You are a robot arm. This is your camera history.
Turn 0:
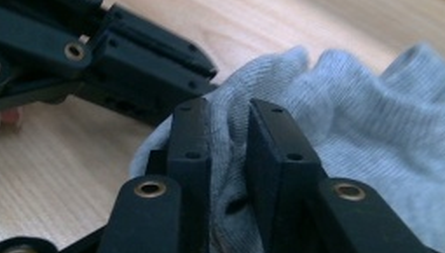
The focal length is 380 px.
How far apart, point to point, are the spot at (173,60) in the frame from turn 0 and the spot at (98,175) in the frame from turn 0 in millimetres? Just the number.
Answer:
47
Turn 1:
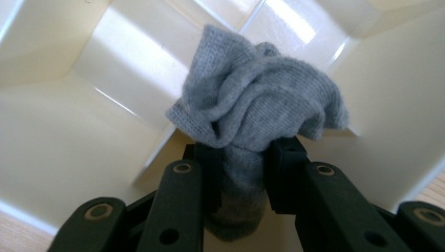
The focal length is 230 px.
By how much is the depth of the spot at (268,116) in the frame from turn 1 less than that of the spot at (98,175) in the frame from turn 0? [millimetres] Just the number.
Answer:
51
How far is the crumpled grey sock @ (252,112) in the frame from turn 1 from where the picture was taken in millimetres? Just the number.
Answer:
75
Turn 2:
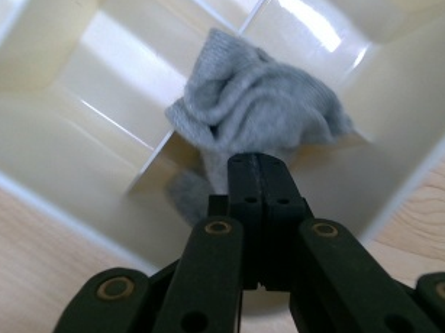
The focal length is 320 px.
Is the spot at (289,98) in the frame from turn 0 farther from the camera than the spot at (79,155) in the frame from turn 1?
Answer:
Yes.
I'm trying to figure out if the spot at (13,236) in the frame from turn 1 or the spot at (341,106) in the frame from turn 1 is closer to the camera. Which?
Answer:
spot at (341,106) in the frame from turn 1
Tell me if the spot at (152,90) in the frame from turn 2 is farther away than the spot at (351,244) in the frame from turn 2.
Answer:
Yes.
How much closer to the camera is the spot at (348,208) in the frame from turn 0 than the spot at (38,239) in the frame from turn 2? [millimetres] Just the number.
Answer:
99
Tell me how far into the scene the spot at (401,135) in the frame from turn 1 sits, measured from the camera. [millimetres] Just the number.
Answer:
69
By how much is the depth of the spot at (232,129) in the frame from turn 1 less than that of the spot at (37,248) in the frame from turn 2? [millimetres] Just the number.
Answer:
86
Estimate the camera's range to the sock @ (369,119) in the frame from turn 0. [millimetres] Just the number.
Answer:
100
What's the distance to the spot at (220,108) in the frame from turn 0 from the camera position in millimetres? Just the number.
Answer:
99
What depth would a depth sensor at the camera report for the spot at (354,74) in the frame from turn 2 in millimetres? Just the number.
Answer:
145
